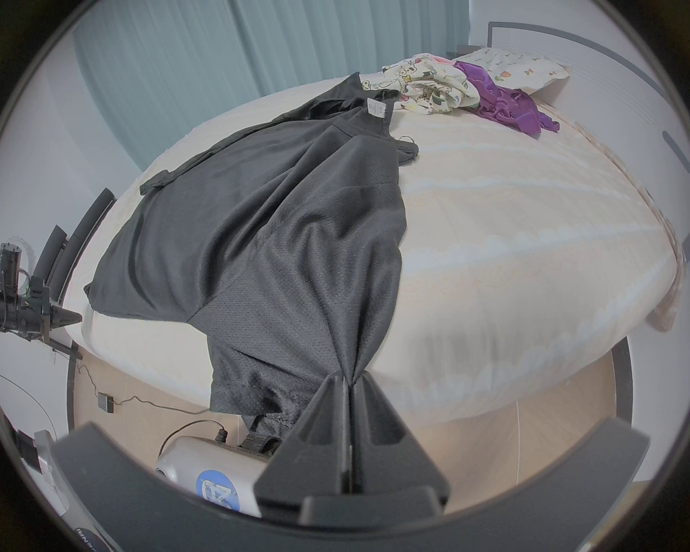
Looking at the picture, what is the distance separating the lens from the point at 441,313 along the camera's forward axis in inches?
3.65

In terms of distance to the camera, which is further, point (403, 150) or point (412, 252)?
point (403, 150)

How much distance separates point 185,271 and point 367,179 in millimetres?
161

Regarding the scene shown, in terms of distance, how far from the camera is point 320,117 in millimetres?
262

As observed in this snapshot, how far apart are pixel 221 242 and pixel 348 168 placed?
0.366 ft

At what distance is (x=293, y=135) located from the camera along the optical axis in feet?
0.79

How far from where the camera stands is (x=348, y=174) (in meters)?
0.12

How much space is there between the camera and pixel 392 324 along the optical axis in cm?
9.4

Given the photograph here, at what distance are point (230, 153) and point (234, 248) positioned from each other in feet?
0.87

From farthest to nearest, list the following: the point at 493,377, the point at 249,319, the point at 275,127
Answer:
the point at 275,127 → the point at 249,319 → the point at 493,377

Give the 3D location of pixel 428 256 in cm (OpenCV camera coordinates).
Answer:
(5.2, -1.2, 11.0)

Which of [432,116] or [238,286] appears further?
[432,116]

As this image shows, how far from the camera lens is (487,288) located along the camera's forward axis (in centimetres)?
9.4

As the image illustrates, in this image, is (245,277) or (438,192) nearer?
(245,277)

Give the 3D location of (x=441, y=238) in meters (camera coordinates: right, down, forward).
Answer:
(0.065, -0.025, 0.115)

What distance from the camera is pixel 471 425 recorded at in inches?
2.81

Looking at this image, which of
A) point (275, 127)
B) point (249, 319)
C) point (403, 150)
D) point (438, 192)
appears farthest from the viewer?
point (275, 127)

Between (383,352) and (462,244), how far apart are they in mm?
86

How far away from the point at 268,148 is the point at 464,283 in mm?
294

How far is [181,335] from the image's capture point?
0.360 ft

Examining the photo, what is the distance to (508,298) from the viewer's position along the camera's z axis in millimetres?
89

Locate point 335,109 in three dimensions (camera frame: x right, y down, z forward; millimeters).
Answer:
(-15, -277, 245)

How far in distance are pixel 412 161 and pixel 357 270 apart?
14.5cm
